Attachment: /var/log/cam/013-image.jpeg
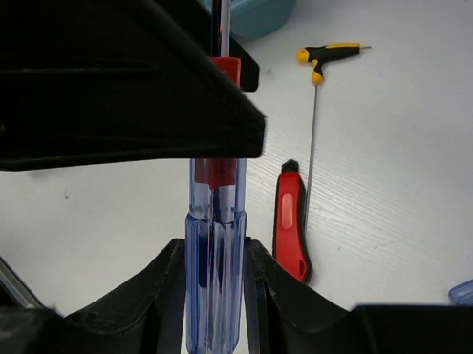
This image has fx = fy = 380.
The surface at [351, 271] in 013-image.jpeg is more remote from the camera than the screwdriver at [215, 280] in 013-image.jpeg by 25.0 centimeters.
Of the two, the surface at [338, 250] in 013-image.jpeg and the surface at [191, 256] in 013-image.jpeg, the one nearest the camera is the surface at [191, 256] in 013-image.jpeg.
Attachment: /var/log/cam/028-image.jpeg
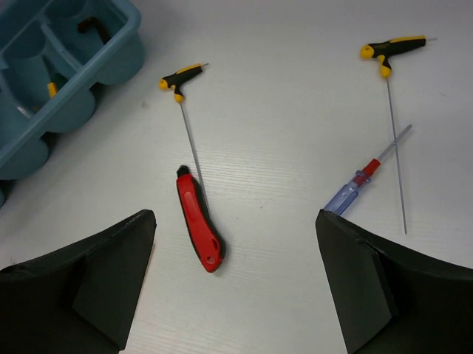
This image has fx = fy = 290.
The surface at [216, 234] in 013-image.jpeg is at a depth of 12.7 centimeters.
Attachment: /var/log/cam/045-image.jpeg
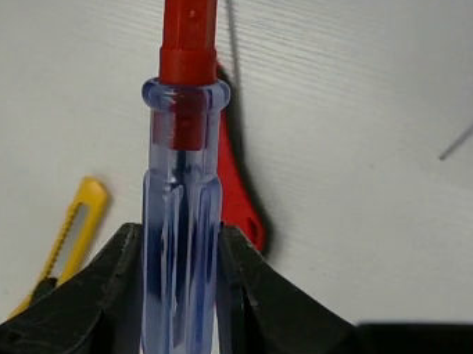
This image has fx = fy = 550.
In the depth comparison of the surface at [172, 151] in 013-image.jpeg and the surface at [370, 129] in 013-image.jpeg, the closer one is the surface at [172, 151] in 013-image.jpeg.
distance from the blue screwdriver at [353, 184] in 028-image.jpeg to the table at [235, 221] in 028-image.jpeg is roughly 15.7 centimeters
